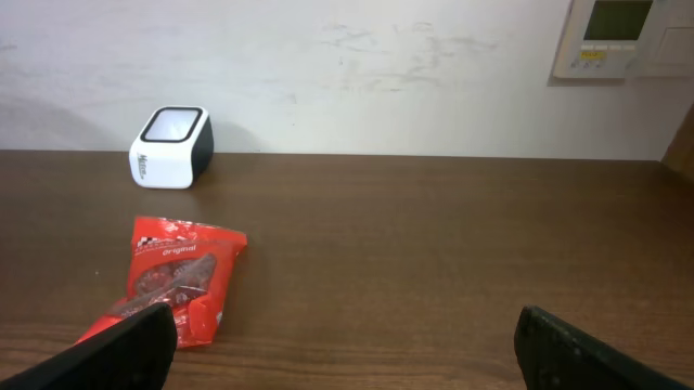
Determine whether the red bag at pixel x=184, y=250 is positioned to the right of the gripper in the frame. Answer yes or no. No.
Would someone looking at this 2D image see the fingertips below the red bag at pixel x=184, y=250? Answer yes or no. Yes.
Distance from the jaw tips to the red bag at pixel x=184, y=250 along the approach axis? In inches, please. 8.1
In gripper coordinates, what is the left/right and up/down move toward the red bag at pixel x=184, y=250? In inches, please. 6.0 to the left, 4.6 down
